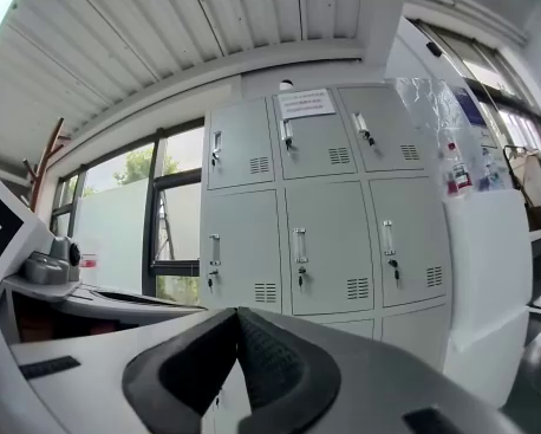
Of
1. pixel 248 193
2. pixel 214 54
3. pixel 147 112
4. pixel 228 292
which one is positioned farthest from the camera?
pixel 147 112

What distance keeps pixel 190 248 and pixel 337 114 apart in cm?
141.6

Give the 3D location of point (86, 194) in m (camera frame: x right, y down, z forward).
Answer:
(-2.696, -0.359, 1.800)

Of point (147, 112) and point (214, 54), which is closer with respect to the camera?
point (214, 54)

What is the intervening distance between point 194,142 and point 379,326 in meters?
1.967

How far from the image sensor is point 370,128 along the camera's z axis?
2.098ft

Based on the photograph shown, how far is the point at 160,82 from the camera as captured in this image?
4.482ft

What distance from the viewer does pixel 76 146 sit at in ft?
5.054

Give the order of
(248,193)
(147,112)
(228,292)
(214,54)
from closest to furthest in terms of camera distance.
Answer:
(228,292)
(248,193)
(214,54)
(147,112)

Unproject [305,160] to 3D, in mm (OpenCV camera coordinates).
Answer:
(129, -204, 639)

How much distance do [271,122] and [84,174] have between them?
10.350ft

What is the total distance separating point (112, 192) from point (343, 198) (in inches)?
95.83

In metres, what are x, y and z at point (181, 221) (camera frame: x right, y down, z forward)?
(-0.810, 0.042, 1.493)

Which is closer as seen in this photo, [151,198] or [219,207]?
[219,207]

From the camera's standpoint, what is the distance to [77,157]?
5.470 feet

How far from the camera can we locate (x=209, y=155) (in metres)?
0.691

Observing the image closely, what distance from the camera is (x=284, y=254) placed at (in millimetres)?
574

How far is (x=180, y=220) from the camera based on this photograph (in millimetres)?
1498

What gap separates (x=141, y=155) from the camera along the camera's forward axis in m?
1.751

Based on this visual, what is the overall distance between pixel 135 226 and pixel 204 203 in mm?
1438

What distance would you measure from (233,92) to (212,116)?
818mm

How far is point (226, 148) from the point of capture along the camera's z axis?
0.690 metres

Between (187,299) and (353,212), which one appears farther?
(187,299)
